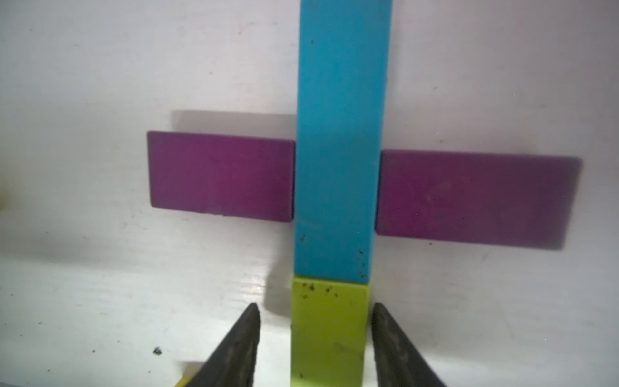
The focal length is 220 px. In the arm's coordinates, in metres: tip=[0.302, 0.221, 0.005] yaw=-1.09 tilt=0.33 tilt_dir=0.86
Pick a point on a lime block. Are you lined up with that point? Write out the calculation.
Lime block: pixel (329, 331)
Where the gripper would land: (311, 316)
Error right in the picture ≈ 0.008 m
Error up in the picture ≈ 0.007 m, after correcting for the viewing angle (in raw pixels, the point is below the landing spot)
Picture right, in the arm's axes = (cos(yaw), sin(yaw)) = (cos(-1.09), sin(-1.09)) = (0.462, -0.887)
Picture up, in the arm's axes = (-sin(yaw), cos(yaw)) = (0.887, 0.462)
Move = error right × picture right + error up × picture up = 0.008 × (0.462, -0.887) + 0.007 × (0.887, 0.462) = (0.010, -0.004) m
Target = tip + move = (0.302, 0.221) + (0.010, -0.004) = (0.312, 0.217) m
Distance to move = √(0.010² + (-0.004)²) = 0.011 m
Lined up (within 0.02 m)? 0.011 < 0.02, so yes
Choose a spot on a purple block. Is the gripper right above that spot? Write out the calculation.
Purple block: pixel (221, 176)
Where the gripper would land: (311, 316)
Error right in the picture ≈ -0.031 m
Error up in the picture ≈ 0.058 m
Picture right, in the arm's axes = (cos(yaw), sin(yaw)) = (cos(-1.09), sin(-1.09)) = (0.462, -0.887)
Picture up, in the arm's axes = (-sin(yaw), cos(yaw)) = (0.887, 0.462)
Move = error right × picture right + error up × picture up = -0.031 × (0.462, -0.887) + 0.058 × (0.887, 0.462) = (0.037, 0.054) m
Target = tip + move = (0.302, 0.221) + (0.037, 0.054) = (0.339, 0.275) m
Distance to move = √(0.037² + 0.054²) = 0.065 m
Lined up (within 0.02 m)? 0.065 ≥ 0.02, so no
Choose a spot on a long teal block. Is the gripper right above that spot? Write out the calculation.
Long teal block: pixel (340, 133)
Where the gripper would land: (311, 316)
Error right in the picture ≈ 0.010 m
Error up in the picture ≈ 0.071 m
Picture right, in the arm's axes = (cos(yaw), sin(yaw)) = (cos(-1.09), sin(-1.09)) = (0.462, -0.887)
Picture up, in the arm's axes = (-sin(yaw), cos(yaw)) = (0.887, 0.462)
Move = error right × picture right + error up × picture up = 0.010 × (0.462, -0.887) + 0.071 × (0.887, 0.462) = (0.068, 0.024) m
Target = tip + move = (0.302, 0.221) + (0.068, 0.024) = (0.370, 0.245) m
Distance to move = √(0.068² + 0.024²) = 0.072 m
Lined up (within 0.02 m)? 0.072 ≥ 0.02, so no
